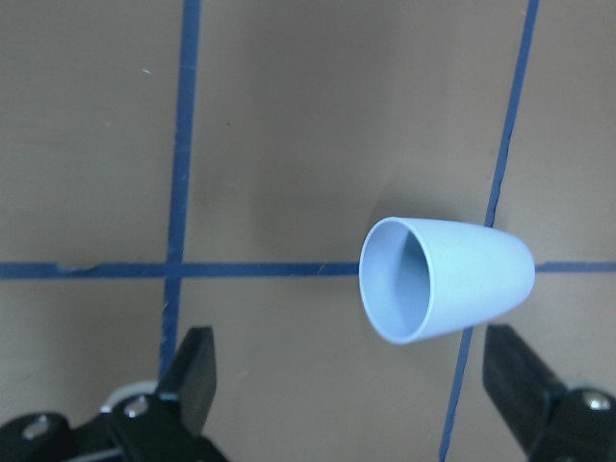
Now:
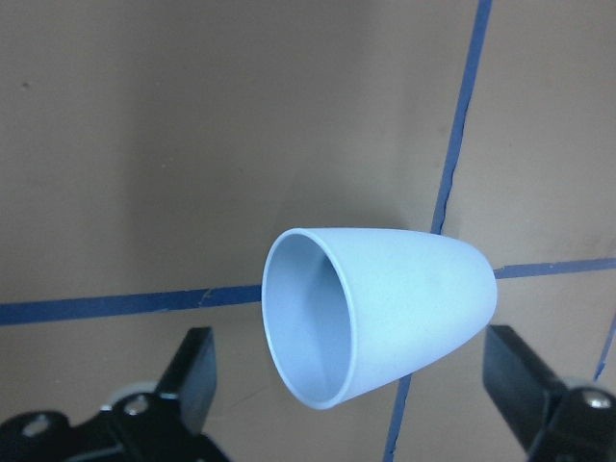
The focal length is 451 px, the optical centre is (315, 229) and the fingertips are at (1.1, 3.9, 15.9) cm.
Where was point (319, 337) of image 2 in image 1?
[400, 296]
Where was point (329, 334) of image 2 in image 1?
[408, 293]
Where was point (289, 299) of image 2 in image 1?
[379, 270]
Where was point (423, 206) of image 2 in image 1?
[478, 209]
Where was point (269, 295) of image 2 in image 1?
[366, 266]
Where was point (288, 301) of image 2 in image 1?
[378, 271]
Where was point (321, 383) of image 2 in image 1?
[404, 324]
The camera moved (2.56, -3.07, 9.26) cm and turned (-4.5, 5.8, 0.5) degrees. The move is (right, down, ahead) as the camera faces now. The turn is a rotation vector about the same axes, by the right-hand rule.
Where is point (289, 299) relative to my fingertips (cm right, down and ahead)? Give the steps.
Same point in image 1: (379, 270)
Lens distortion: small
Without the rotation = (379, 270) rotated by (4.5, -5.8, -0.5) degrees = (333, 234)
Parallax in y = 234 - 299 = -65 px
Pixels from centre = 234 - 229 = 5 px
Depth = (focal length × move down - pixels from centre × move ahead) / parallax = (451 × (-3.07) - 5 × 9.26) / (-65) = (-1384.57 - 46.3) / (-65) = -1430.87 / (-65) = 22.0 cm
Right of the camera = (x - centre x) × depth / focal length = (289 - 315) × 22.0 / 451 = -1.3 cm
Down from the camera = (y - centre y) × depth / focal length = (299 - 229) × 22.0 / 451 = 3.4 cm
Offset = (right, down, depth) - fingertips = (-1.3, 3.4, 22.0) - (1.1, 3.9, 15.9) = (-2.4, -0.5, 6.1) cm
Between the fingers? no
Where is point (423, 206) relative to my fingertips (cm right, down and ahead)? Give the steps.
Same point in image 1: (478, 209)
Lens distortion: small
Without the rotation = (478, 209) rotated by (4.5, -5.8, -0.5) degrees = (429, 173)
Parallax in y = 173 - 206 = -33 px
Pixels from centre = 173 - 229 = -56 px
Depth = (focal length × move down - pixels from centre × move ahead) / parallax = (451 × (-3.07) - (-56) × 9.26) / (-33) = (-1384.57 - (-518.56)) / (-33) = -866.01 / (-33) = 26.2 cm
Right of the camera = (x - centre x) × depth / focal length = (423 - 315) × 26.2 / 451 = 6.3 cm
Down from the camera = (y - centre y) × depth / focal length = (206 - 229) × 26.2 / 451 = -1.3 cm
Offset = (right, down, depth) - fingertips = (6.3, -1.3, 26.2) - (1.1, 3.9, 15.9) = (5.2, -5.2, 10.3) cm
Between the fingers? no
